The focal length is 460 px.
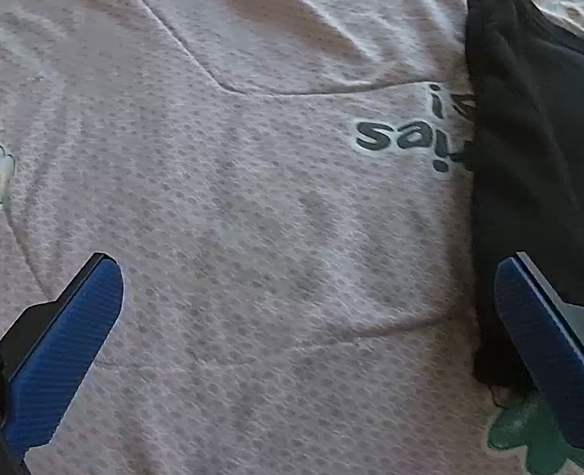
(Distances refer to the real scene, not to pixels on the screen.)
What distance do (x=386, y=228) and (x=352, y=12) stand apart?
141mm

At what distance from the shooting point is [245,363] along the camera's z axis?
0.15 meters

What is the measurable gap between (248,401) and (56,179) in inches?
4.54

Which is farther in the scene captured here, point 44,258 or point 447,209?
point 447,209

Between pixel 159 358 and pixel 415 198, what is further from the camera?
pixel 415 198

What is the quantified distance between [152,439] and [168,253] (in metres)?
0.07

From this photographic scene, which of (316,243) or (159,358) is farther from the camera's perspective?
(316,243)

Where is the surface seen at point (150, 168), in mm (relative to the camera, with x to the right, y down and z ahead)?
(-57, -26, 179)

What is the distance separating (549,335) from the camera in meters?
0.09

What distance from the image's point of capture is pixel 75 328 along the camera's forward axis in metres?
0.09

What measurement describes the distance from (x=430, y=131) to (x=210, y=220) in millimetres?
105

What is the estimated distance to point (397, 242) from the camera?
173mm

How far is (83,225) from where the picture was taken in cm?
16.6

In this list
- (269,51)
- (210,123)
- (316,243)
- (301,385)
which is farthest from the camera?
(269,51)

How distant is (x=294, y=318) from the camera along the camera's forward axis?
0.16 meters

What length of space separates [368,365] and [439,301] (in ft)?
0.12

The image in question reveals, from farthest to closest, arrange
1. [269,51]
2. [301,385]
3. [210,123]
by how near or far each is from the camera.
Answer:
1. [269,51]
2. [210,123]
3. [301,385]

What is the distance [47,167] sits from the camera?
17.4cm

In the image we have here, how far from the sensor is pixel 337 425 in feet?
0.46

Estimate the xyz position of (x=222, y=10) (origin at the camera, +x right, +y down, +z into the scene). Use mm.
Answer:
(-39, -122, 227)

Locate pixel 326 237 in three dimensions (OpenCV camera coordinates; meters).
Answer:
(0.013, 0.000, 0.173)

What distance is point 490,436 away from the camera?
14.4 cm

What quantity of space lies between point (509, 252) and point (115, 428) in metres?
0.15
